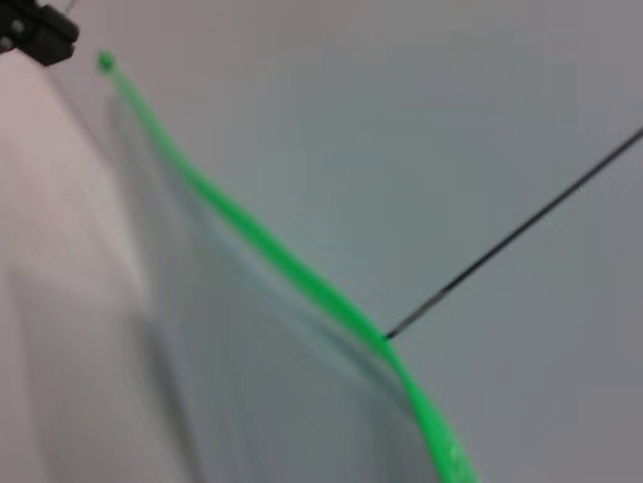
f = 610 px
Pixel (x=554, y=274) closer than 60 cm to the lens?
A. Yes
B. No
A
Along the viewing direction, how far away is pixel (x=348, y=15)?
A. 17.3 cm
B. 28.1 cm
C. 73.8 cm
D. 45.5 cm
D
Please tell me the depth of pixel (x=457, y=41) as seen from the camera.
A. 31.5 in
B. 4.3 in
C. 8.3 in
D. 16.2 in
D
